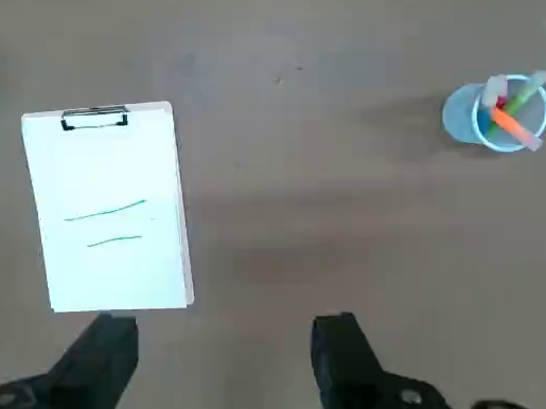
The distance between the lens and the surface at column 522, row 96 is 19.3 in.
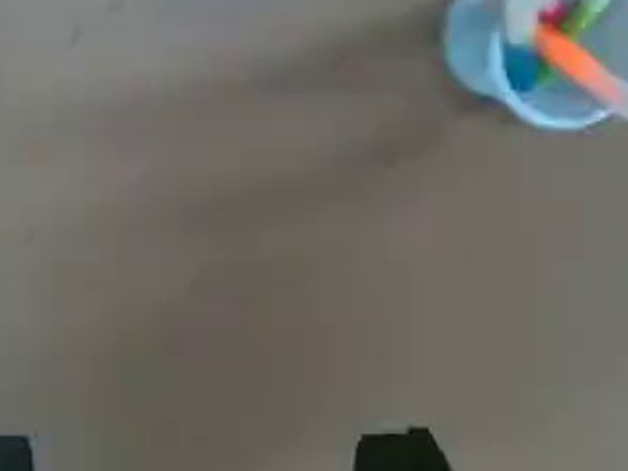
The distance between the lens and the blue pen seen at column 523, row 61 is 17.9 in.
